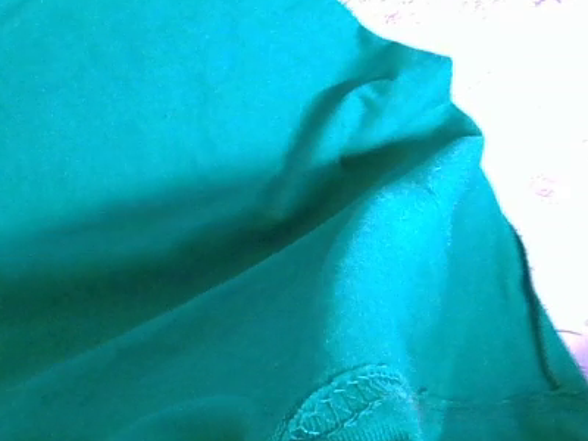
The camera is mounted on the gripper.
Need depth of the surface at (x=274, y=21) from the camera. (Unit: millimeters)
294
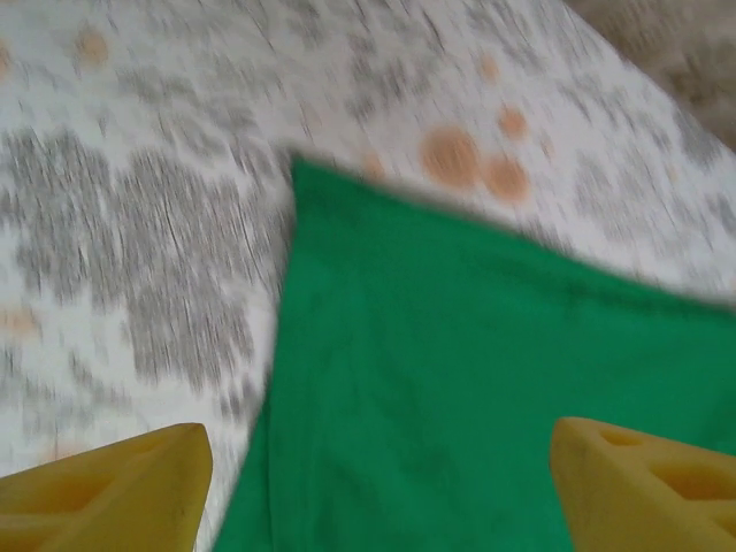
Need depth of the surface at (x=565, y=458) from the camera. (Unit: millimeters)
87
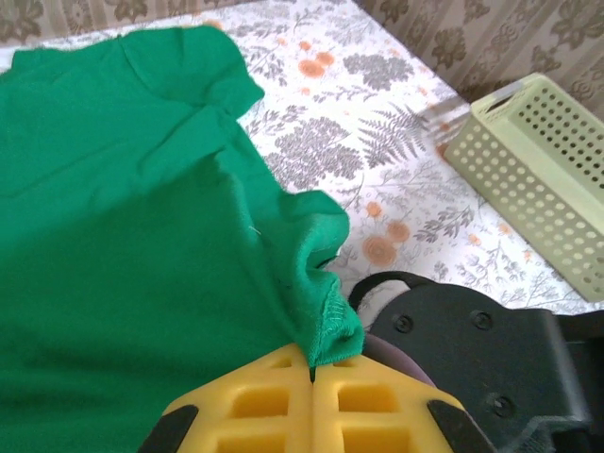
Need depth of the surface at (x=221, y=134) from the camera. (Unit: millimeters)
416
